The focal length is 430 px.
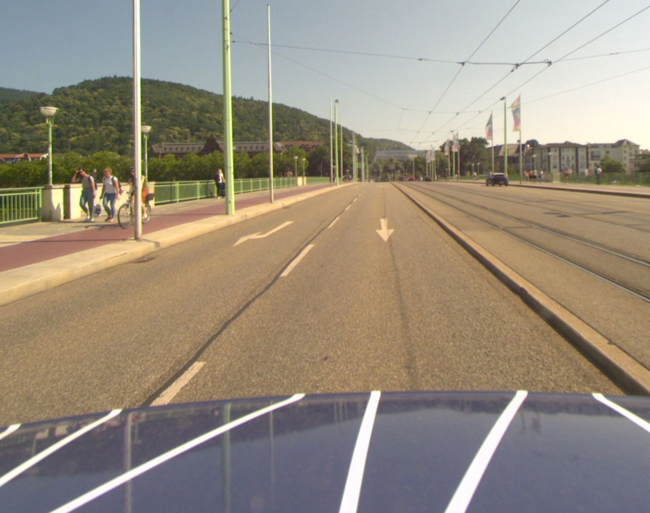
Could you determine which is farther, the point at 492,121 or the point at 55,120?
the point at 492,121

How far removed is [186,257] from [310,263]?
3.02 metres

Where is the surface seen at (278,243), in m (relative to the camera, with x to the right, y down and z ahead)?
(-1.06, -0.36, 11.12)

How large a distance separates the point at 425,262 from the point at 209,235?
7.09m

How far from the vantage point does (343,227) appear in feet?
44.3

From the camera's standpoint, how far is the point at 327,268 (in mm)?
7994

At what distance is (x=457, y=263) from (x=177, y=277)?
192 inches

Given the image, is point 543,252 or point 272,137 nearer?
point 543,252

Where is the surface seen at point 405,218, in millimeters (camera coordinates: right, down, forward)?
(2853, -1284, 14666)

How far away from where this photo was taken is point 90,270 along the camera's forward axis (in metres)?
8.06

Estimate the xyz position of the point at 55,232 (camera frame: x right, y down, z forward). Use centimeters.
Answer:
(-718, -76, 1278)

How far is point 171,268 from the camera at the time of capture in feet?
29.2

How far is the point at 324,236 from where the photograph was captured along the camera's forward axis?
11785 millimetres

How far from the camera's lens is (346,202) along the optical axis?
79.5 feet

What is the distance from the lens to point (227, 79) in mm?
15144

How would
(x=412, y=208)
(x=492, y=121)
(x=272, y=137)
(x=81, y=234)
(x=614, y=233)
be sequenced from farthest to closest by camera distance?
(x=492, y=121) > (x=272, y=137) > (x=412, y=208) > (x=81, y=234) > (x=614, y=233)

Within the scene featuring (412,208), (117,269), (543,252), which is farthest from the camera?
(412,208)

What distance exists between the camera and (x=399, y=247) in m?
9.31

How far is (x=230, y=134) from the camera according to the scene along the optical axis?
50.9 feet

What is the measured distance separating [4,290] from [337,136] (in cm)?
4844

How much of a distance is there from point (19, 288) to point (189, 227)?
255 inches

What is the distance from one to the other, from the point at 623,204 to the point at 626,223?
8.43 m

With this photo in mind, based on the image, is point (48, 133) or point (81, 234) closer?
point (81, 234)
